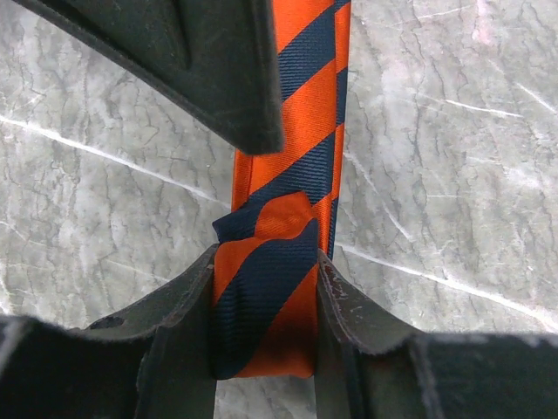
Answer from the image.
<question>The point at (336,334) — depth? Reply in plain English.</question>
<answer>About 7.1 centimeters.</answer>
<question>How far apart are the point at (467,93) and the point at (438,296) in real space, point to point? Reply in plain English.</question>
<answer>I get 8.8 centimeters.</answer>
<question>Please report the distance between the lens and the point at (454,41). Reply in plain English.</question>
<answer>16.7 centimeters.</answer>
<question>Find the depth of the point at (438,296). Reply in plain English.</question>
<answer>14.8 centimeters or so.</answer>
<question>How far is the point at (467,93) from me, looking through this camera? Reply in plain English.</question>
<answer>Depth: 16.2 centimeters.</answer>
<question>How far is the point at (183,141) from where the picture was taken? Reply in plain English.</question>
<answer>I'd say 17.2 centimeters.</answer>
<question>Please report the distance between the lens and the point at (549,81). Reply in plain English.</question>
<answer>I'd estimate 15.9 centimeters.</answer>
